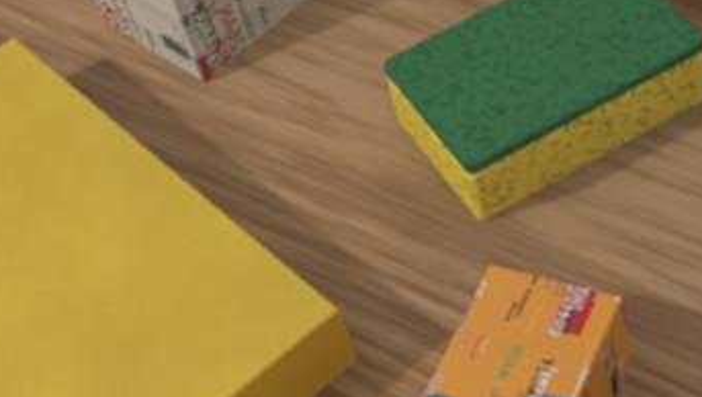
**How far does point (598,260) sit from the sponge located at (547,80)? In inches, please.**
2.7 inches.

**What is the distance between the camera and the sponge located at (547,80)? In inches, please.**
21.5 inches.

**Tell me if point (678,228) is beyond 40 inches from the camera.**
No.

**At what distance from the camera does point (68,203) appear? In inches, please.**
21.9 inches.

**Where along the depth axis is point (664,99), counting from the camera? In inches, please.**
21.8 inches.

